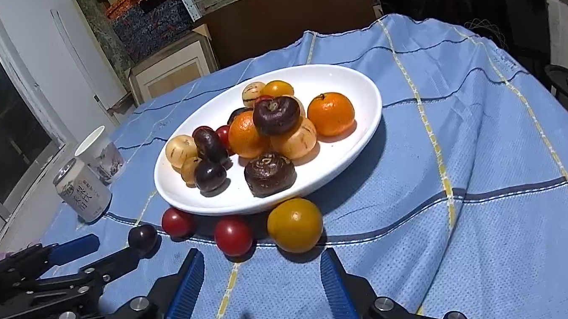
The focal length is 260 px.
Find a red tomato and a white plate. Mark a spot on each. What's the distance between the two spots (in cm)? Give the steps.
Red tomato: at (232, 232), depth ≈ 18.6 cm
White plate: at (309, 80), depth ≈ 32.0 cm
Offset in the image plane ≈ 19.4 cm
Depth offset = 32.0 - 18.6 = 13.4 cm
Total distance = sqrt(offset in the image plane^2 + depth offset^2) = sqrt(19.4^2 + 13.4^2) = 23.6 cm
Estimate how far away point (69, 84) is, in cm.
108.9
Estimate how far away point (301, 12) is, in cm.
100.0
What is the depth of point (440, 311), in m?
0.110
